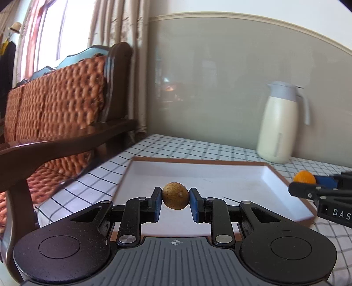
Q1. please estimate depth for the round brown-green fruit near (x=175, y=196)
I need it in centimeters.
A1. The round brown-green fruit near (x=175, y=196) sits about 13.2 centimeters away.

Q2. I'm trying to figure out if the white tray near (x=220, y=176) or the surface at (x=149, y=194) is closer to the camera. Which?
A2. The surface at (x=149, y=194) is nearer.

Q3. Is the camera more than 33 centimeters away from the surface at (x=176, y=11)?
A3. yep

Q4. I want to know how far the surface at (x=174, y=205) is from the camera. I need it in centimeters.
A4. Estimated at 13.2 centimeters.

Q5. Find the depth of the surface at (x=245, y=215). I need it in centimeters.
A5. It's about 8.1 centimeters away.

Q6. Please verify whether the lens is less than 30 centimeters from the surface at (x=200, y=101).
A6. nope

